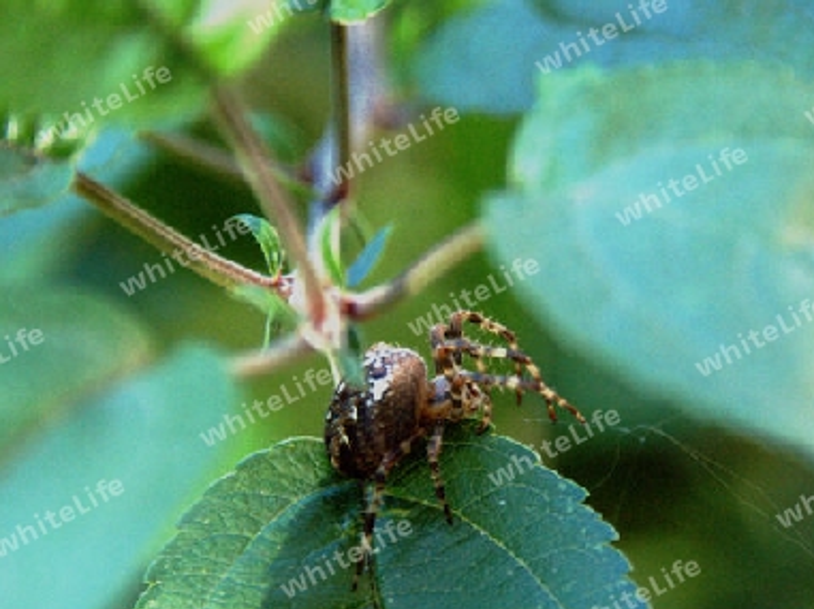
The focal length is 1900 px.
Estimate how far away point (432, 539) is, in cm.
15.0
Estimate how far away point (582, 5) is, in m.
0.175
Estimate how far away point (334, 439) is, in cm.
16.0
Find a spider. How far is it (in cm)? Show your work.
Position in the image: (421, 407)
Opposite edges: (334, 466), (515, 338)
Size in the image = sqrt((515 - 334)^2 + (466 - 338)^2) = 222 px
Physical size ≈ 2.0 cm
Distance = focal length * physical size / size in the image = 1900 * 2.0 / 222 = 17.1 cm
